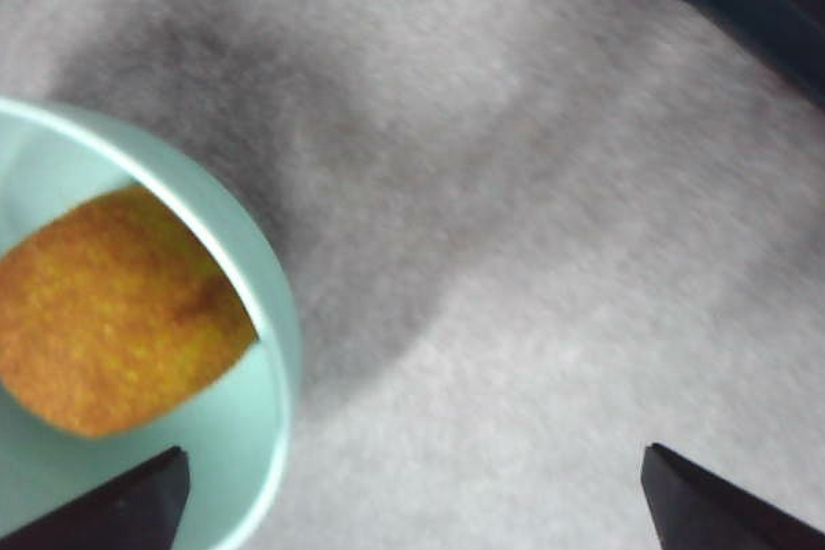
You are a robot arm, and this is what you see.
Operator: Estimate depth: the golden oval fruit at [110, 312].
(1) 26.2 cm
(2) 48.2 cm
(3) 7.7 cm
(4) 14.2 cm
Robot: (4)
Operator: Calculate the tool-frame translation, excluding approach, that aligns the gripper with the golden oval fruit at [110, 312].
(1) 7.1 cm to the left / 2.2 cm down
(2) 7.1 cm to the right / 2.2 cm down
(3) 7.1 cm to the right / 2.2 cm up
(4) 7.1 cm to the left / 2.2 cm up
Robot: (4)
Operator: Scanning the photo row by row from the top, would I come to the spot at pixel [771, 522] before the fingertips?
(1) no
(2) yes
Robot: (1)
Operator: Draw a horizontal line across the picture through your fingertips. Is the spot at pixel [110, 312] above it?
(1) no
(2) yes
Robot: (2)
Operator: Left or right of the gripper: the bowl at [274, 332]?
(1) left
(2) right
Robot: (1)
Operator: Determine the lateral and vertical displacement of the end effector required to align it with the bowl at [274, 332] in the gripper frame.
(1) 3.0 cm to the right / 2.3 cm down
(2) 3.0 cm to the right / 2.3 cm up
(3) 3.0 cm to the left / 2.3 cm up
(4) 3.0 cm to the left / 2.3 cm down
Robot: (3)
